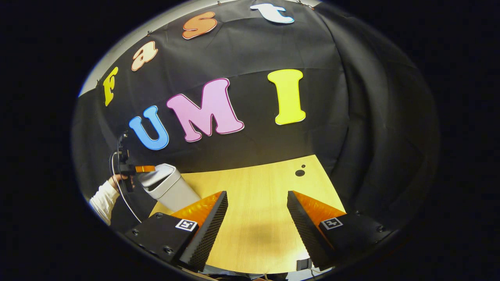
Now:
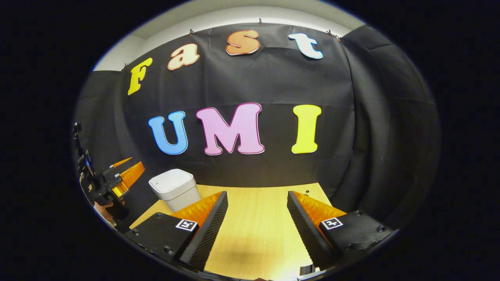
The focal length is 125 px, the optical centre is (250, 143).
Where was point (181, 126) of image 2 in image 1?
[157, 120]
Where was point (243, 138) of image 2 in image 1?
[218, 117]
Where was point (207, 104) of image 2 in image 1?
[174, 92]
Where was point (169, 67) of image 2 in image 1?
[133, 68]
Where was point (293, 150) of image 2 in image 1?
[278, 122]
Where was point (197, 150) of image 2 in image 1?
[178, 139]
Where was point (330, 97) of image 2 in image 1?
[311, 59]
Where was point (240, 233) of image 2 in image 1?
[234, 220]
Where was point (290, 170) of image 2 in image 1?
[280, 145]
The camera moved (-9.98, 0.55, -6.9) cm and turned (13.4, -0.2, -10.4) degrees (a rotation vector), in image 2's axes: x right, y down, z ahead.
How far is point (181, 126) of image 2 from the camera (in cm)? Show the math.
Same point in image 1: (157, 120)
Lens distortion: too large to triangulate
Depth ≈ 70.5 cm
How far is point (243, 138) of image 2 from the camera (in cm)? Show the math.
Same point in image 1: (218, 117)
Lens distortion: too large to triangulate
Depth ≈ 68.4 cm
